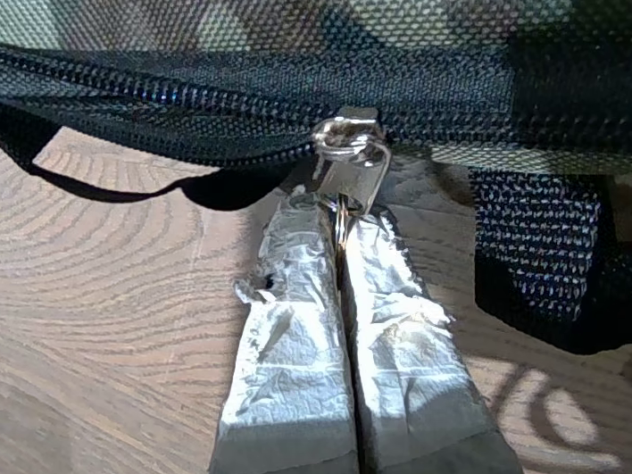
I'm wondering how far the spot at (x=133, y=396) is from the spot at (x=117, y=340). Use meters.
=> They're about 0.036 m apart.
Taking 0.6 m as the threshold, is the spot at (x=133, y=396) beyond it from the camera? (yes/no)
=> no
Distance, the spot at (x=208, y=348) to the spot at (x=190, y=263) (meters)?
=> Straight line: 0.048 m.
